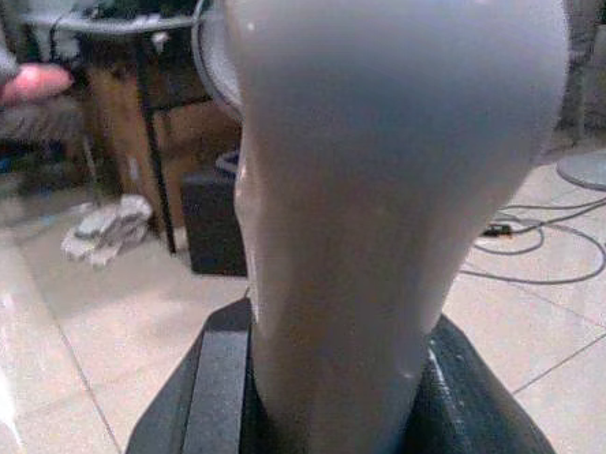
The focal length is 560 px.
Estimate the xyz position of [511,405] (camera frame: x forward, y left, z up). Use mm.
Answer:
(67, -25, -22)

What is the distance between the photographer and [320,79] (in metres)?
0.059

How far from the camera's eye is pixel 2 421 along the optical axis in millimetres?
1071

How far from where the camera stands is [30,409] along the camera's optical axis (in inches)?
43.31

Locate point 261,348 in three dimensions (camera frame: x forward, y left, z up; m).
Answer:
(0.061, 0.005, -0.013)

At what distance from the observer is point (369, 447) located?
2.53 inches

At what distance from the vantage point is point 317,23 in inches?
2.27

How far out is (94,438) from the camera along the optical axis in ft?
3.365

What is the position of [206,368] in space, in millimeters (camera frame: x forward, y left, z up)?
(68, 12, -18)

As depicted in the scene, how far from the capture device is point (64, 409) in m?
1.096

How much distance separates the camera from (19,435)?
103.9 centimetres

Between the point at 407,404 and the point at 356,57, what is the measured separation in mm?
38

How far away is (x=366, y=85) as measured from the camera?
58mm
